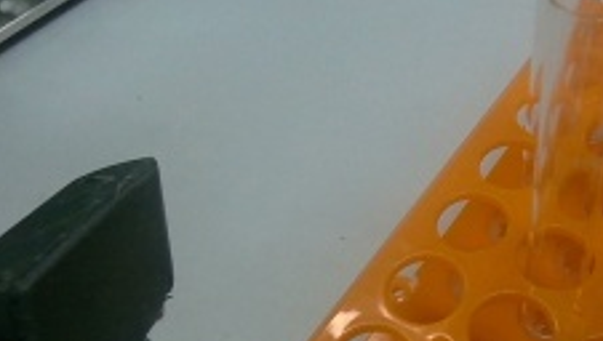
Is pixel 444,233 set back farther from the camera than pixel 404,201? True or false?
False
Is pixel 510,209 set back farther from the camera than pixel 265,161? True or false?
False
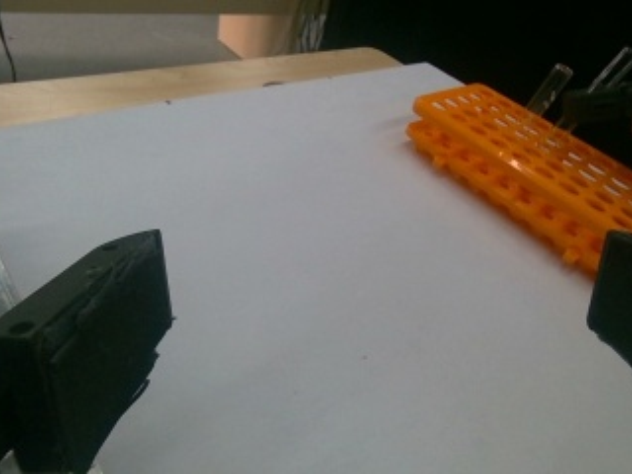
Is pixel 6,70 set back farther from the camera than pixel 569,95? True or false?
True
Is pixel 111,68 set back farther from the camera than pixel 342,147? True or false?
True
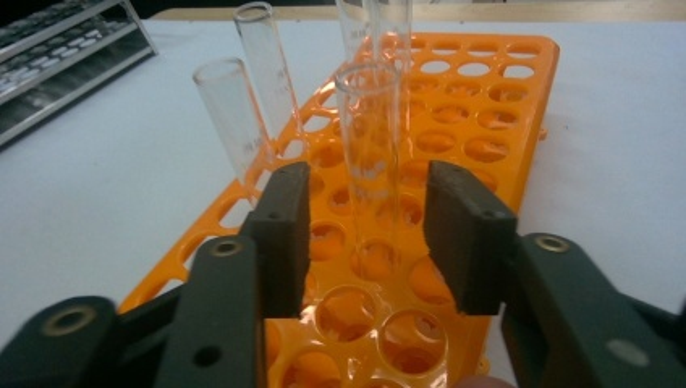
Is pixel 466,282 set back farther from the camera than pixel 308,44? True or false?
False
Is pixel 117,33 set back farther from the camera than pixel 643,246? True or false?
True
